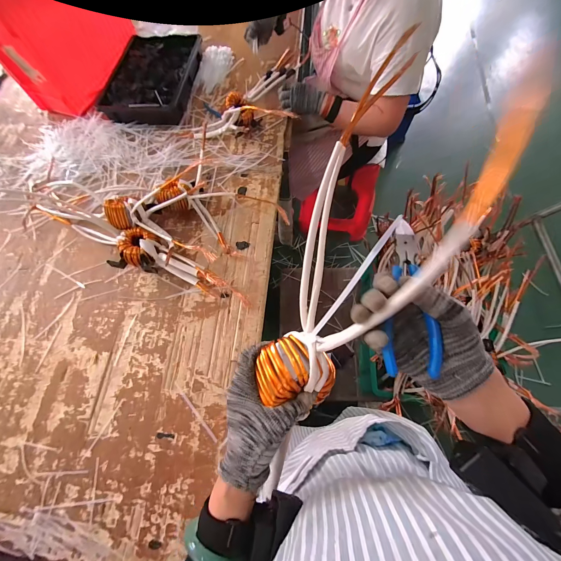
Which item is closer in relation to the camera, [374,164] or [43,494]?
[43,494]

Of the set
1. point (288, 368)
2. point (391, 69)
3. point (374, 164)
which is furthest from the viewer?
point (374, 164)

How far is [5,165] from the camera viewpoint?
30.34 inches

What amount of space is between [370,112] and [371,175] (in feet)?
1.160

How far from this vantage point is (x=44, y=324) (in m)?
0.589

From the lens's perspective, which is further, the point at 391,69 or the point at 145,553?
the point at 391,69

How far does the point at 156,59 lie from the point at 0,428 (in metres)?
1.093

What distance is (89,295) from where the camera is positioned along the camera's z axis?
612 millimetres

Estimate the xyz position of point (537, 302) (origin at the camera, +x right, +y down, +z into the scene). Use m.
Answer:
(1.219, 0.105, 1.241)

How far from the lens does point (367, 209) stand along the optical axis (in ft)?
4.160

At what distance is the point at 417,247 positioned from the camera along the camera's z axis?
902 millimetres

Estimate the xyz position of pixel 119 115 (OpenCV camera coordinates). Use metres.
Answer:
(-0.484, -0.496, 0.787)

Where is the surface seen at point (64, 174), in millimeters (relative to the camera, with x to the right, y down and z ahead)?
(-593, -291, 720)

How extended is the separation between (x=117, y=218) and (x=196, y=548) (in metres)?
0.587

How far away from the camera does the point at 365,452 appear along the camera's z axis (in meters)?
0.353

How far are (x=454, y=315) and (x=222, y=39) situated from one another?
1.275m

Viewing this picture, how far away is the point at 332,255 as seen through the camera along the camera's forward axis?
55.58 inches

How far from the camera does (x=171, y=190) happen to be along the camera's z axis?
0.605 m

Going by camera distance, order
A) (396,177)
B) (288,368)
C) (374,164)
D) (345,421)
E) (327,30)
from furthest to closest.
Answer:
(396,177)
(374,164)
(327,30)
(345,421)
(288,368)

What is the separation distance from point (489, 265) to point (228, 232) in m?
0.884

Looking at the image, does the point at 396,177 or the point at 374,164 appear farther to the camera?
the point at 396,177

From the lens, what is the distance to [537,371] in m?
1.155

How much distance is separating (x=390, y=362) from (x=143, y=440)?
49.6 centimetres
